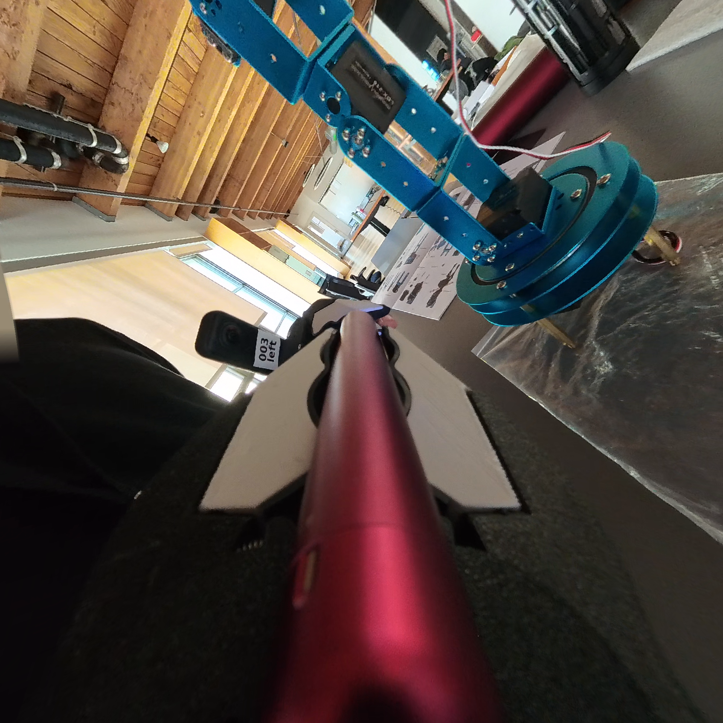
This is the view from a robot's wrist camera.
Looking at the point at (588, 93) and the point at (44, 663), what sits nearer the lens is the point at (44, 663).
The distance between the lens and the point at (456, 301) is 0.406 meters.
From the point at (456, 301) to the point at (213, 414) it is 0.345 meters.
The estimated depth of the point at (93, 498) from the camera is 0.243 meters.
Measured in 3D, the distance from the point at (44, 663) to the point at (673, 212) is 0.463 meters.
